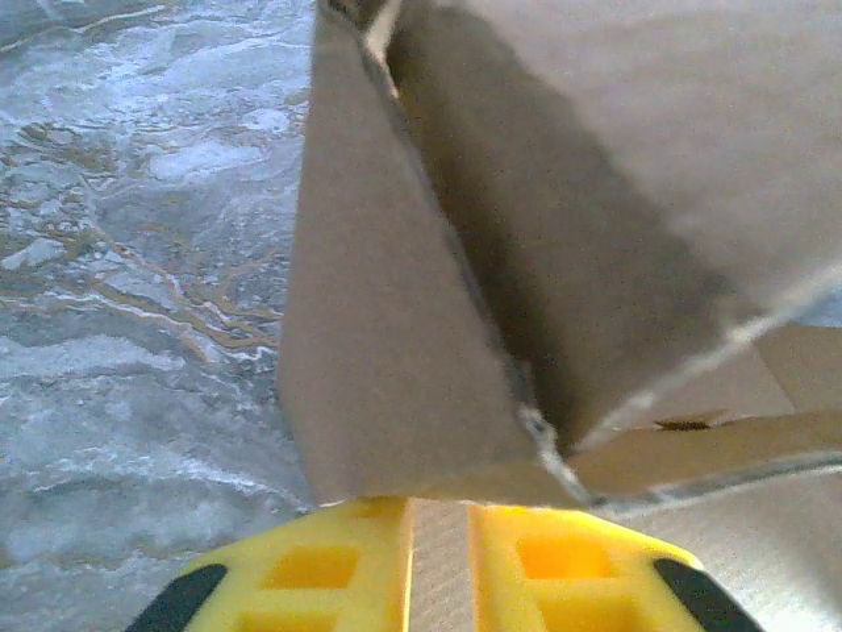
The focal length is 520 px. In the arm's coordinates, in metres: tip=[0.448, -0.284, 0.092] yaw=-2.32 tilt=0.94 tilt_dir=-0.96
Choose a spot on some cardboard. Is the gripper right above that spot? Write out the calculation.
Cardboard: at (507, 289)
Going straight down, the gripper lands at: (434, 511)
Error right in the image ≈ -0.006 m, ignoring height (the point only appears right of the landing spot because of the viewpoint)
Error up in the image ≈ 0.016 m
Image right, in the arm's axes = (cos(yaw), sin(yaw)) = (cos(-2.32), sin(-2.32)) = (-0.681, -0.732)
Image up, in the arm's axes = (-sin(yaw), cos(yaw)) = (0.732, -0.681)
Move = error right × image right + error up × image up = -0.006 × (-0.681, -0.732) + 0.016 × (0.732, -0.681) = (0.016, -0.007) m
Target = tip + move = (0.448, -0.284) + (0.016, -0.007) = (0.464, -0.291) m
Length of the move = √(0.016² + (-0.007)²) = 0.017 m
Lined up (within 0.02 m)? 0.017 < 0.02, so yes
